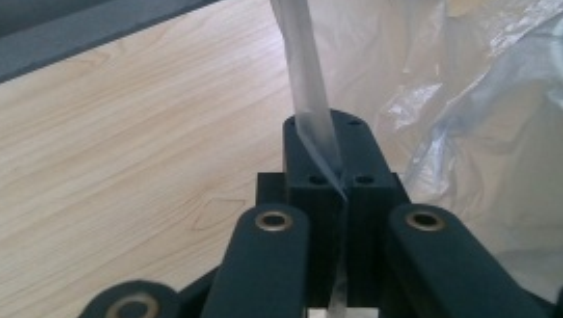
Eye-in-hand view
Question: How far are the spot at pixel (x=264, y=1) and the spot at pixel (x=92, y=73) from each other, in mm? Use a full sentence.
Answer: A string stretched from the spot at pixel (x=264, y=1) to the spot at pixel (x=92, y=73) would measure 152 mm.

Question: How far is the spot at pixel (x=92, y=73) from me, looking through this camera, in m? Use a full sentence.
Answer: The camera sees the spot at pixel (x=92, y=73) at a depth of 0.318 m.

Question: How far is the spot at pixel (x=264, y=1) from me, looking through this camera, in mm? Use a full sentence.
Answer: Along the camera's viewing axis, the spot at pixel (x=264, y=1) is 372 mm out.

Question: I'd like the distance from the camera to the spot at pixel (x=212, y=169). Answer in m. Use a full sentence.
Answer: The spot at pixel (x=212, y=169) lies at roughly 0.260 m from the camera.

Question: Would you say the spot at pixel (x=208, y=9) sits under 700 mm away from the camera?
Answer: Yes.

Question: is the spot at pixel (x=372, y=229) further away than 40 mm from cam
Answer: Yes.

